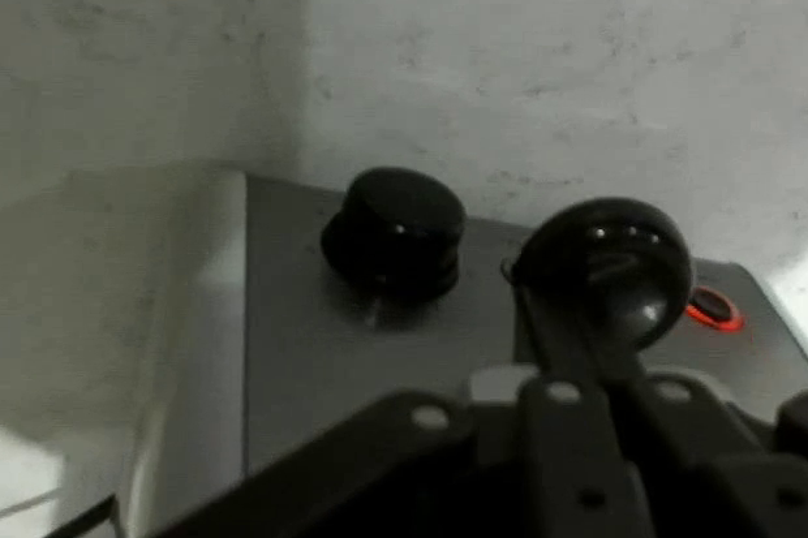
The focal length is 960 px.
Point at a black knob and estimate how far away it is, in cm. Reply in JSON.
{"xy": [395, 228], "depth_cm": 18.6}
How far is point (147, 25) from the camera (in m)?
0.21
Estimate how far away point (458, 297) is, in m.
0.21
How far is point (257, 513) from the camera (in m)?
0.10
